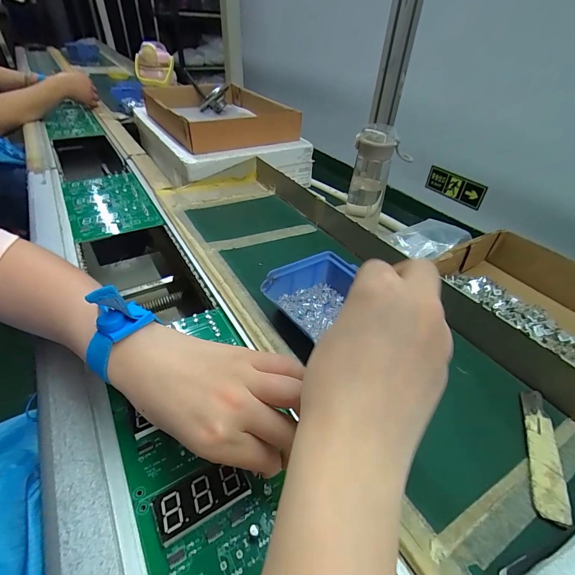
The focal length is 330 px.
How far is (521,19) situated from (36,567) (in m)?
1.450

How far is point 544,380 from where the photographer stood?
286 millimetres

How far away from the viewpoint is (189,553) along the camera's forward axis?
203 mm

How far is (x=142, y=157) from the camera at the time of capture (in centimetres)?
71.5

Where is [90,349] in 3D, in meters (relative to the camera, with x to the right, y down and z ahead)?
(-0.134, 0.042, 0.222)

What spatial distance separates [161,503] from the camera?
21.5 cm

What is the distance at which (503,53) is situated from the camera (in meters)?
1.020

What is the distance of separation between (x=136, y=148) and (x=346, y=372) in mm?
799

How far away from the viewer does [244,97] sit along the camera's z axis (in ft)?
2.905

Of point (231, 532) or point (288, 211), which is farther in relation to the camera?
point (288, 211)

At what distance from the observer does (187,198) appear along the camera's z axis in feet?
1.864

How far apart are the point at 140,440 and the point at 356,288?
8.22 inches

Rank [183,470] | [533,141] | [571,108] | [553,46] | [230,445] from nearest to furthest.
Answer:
[230,445]
[183,470]
[553,46]
[571,108]
[533,141]

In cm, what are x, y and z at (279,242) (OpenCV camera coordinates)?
(-1.2, -6.4, 47.1)

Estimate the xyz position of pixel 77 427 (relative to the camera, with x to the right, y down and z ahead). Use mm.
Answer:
(-160, 107, 249)

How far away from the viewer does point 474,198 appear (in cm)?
175.3

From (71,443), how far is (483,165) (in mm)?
1882

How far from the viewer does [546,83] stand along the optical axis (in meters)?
1.167

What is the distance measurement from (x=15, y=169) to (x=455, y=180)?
1.918m

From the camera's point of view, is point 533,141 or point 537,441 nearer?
point 537,441

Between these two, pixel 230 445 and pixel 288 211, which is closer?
pixel 230 445

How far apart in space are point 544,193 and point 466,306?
1.717m

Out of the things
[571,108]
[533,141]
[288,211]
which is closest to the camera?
[288,211]
